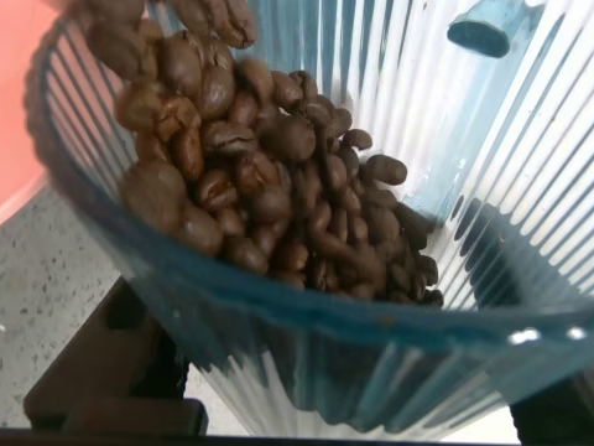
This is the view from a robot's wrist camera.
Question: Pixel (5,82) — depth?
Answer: 8.6 cm

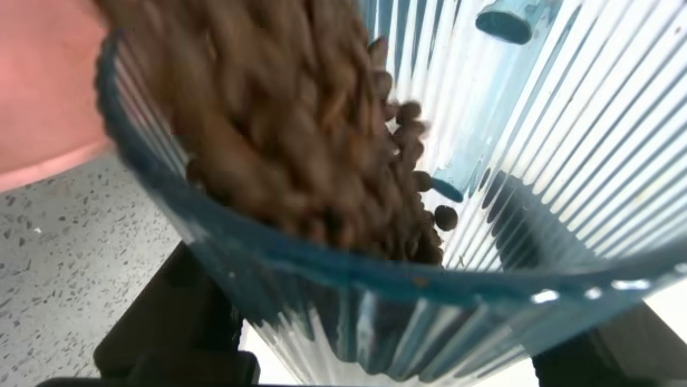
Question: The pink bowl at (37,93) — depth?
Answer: 6.8 cm

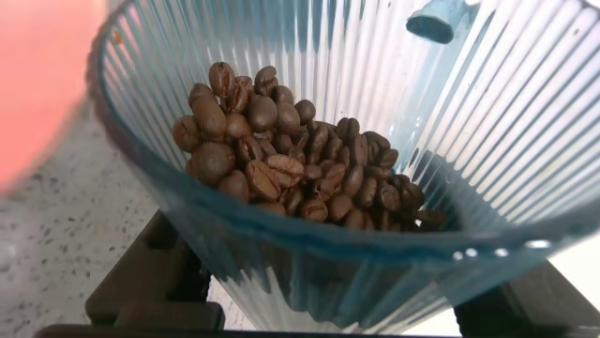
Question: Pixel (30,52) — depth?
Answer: 12.7 cm

